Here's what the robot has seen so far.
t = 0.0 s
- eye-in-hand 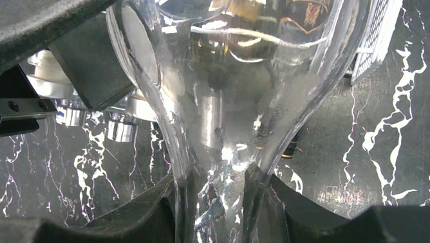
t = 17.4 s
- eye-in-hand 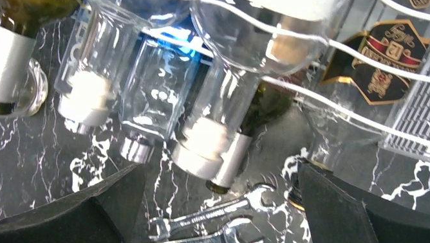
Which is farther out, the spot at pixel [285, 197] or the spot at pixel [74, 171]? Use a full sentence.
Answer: Out of the spot at pixel [285, 197] and the spot at pixel [74, 171], the one further from the camera is the spot at pixel [74, 171].
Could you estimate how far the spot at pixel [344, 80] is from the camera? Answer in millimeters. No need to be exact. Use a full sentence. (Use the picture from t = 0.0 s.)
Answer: Measured from the camera, the spot at pixel [344, 80] is 296 mm away.
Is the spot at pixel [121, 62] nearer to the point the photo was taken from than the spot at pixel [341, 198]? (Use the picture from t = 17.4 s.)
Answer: Nope
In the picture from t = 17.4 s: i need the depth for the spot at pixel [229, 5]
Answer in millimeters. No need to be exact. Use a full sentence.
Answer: The estimated depth of the spot at pixel [229, 5] from the camera is 156 mm.
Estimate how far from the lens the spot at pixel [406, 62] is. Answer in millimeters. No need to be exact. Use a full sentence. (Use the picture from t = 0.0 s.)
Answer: Seen from the camera, the spot at pixel [406, 62] lies at a depth of 276 mm.
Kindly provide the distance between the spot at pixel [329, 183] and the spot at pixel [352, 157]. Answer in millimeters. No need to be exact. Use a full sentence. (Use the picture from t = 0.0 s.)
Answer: The distance separating the spot at pixel [329, 183] and the spot at pixel [352, 157] is roughly 39 mm.
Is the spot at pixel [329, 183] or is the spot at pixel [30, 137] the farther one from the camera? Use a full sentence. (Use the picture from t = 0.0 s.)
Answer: Of the spot at pixel [329, 183] and the spot at pixel [30, 137], the more distant from the viewpoint is the spot at pixel [30, 137].
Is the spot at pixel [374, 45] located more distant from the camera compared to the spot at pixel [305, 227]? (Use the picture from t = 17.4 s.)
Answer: Nope
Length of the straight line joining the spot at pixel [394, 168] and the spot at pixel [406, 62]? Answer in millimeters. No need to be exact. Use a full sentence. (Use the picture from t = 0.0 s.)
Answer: A straight line from the spot at pixel [394, 168] to the spot at pixel [406, 62] would be 110 mm long.
